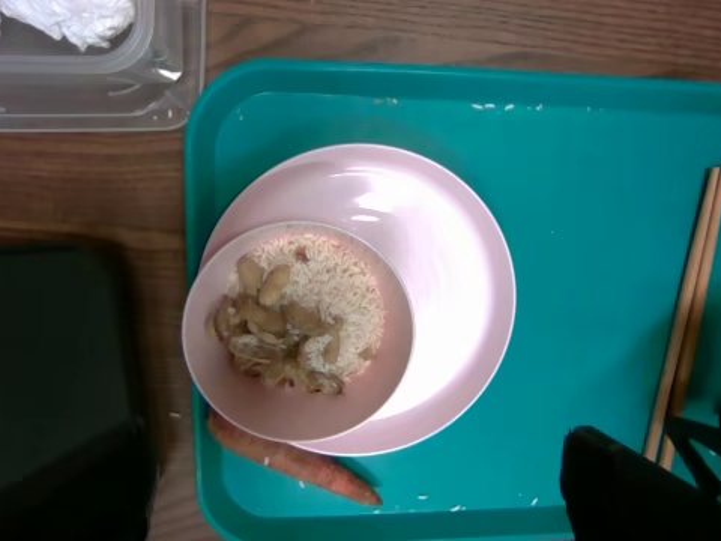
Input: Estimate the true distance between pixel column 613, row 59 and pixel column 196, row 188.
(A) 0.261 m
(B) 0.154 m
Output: A
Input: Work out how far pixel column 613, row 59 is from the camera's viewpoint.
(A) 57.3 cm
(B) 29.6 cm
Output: B
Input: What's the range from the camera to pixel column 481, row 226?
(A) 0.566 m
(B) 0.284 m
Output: B
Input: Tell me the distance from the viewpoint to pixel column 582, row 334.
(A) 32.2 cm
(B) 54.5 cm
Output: A
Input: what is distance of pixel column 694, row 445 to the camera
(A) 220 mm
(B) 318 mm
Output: B
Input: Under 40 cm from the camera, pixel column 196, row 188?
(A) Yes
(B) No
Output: A
